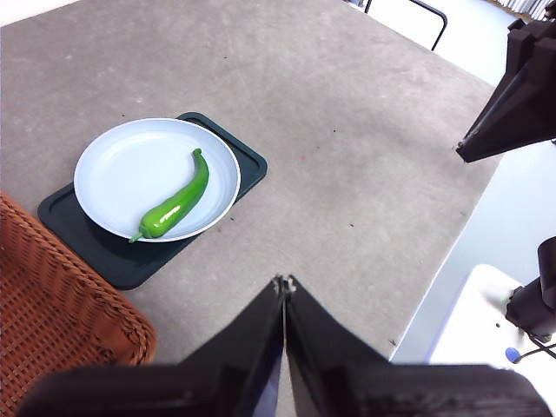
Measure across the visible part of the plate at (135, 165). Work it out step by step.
True size ≈ 20.0 cm
Opposite edges: (74, 180), (240, 180)
Size in pixels = 240 - 74 = 166 px
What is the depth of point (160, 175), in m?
0.531
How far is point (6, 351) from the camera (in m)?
0.378
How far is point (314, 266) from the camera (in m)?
0.501
